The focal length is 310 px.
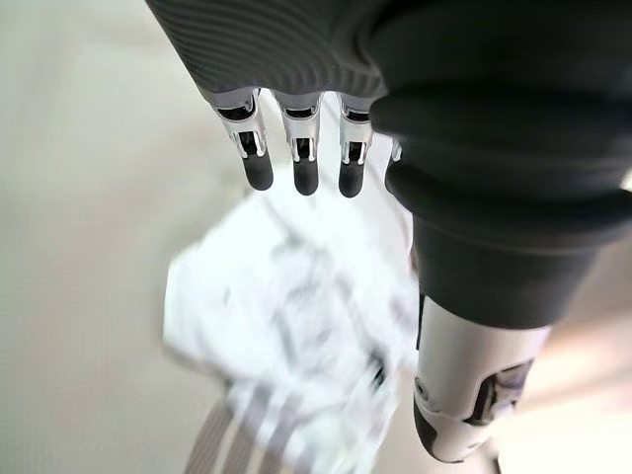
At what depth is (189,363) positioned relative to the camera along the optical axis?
152mm

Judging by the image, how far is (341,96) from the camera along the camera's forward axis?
0.346ft

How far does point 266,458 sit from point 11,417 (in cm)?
11.0

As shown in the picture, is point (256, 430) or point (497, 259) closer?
point (497, 259)

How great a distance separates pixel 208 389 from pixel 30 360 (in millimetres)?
71

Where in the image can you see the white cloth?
(296, 335)

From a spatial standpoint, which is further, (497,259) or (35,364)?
(35,364)

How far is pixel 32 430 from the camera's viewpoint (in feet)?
0.383

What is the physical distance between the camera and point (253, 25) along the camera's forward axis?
0.202ft

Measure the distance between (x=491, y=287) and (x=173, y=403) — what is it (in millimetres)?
147

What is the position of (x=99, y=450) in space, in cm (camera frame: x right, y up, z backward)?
(-9.2, -8.1, -12.7)

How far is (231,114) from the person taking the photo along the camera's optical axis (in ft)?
0.374

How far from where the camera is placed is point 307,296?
0.758ft

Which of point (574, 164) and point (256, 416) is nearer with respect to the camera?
point (574, 164)

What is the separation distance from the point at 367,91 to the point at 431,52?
2.8cm

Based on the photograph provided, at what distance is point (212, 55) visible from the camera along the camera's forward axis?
0.072 meters

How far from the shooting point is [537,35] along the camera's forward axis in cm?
4.3

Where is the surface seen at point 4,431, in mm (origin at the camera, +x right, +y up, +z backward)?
(-118, -66, -112)
